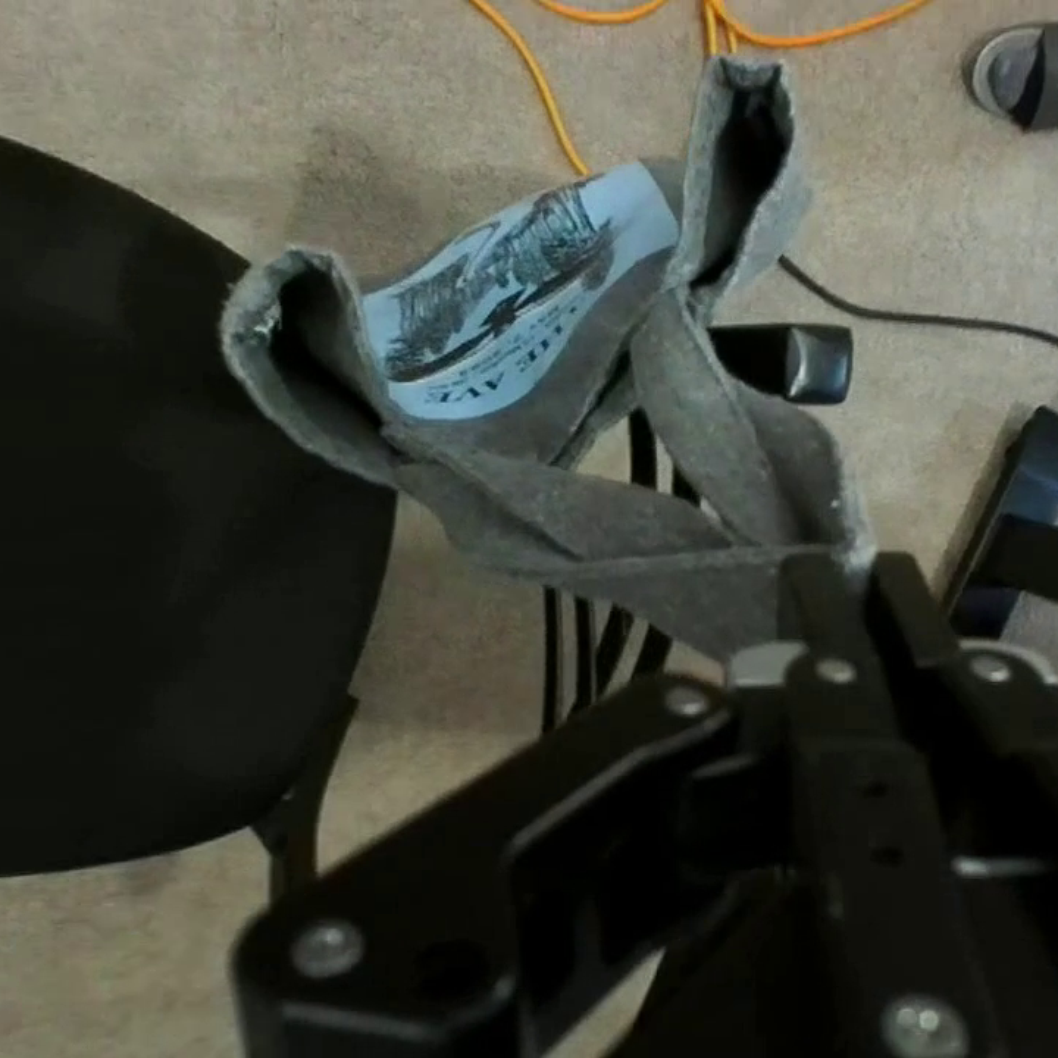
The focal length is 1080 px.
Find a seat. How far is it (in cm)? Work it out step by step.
Location: (52, 567)
Edges: (38, 872), (59, 162)
Size in the image = sqrt((59 - 38)^2 + (872 - 162)^2) = 710 px
Physical size ≈ 45.3 cm
Distance = focal length * physical size / size in the image = 1080 * 45.3 / 710 = 68.9 cm
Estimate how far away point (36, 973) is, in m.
1.175
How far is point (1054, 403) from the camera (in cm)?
138.8
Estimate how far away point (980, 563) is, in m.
1.307
